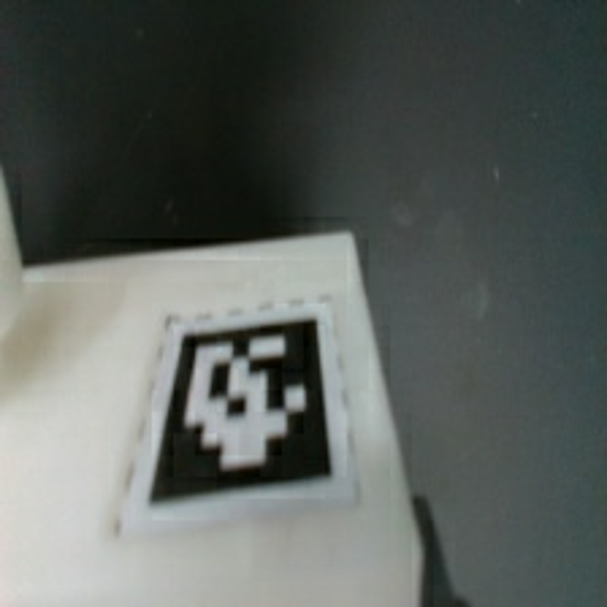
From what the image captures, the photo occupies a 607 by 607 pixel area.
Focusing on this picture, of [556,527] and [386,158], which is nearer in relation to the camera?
[386,158]

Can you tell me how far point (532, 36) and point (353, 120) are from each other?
0.169 feet

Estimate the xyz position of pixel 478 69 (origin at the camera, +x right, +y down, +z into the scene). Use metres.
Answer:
(0.049, -0.037, 0.122)

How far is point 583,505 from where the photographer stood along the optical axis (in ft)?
0.563

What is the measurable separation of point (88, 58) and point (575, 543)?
0.203 meters

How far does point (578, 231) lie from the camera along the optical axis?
0.138 meters

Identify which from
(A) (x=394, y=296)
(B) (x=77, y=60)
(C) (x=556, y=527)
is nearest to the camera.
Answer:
(B) (x=77, y=60)

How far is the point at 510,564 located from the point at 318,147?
129 mm

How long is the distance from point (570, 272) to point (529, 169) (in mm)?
28

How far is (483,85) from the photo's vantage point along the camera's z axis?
0.406 ft

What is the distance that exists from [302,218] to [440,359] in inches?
2.23

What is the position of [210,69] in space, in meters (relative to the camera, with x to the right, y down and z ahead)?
(-0.027, -0.035, 0.118)

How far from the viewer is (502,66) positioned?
122 mm

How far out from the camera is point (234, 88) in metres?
0.119

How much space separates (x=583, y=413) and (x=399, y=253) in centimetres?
8.3

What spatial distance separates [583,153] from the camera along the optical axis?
131 millimetres

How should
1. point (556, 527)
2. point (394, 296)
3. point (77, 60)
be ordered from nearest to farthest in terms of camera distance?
point (77, 60), point (394, 296), point (556, 527)

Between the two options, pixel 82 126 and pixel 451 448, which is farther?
pixel 451 448

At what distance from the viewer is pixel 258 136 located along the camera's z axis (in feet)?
0.404

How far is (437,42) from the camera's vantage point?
120 millimetres

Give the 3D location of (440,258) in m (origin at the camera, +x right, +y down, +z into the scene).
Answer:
(0.043, -0.007, 0.138)

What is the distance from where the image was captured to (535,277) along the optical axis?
0.466 ft

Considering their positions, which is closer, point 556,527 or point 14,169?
point 14,169
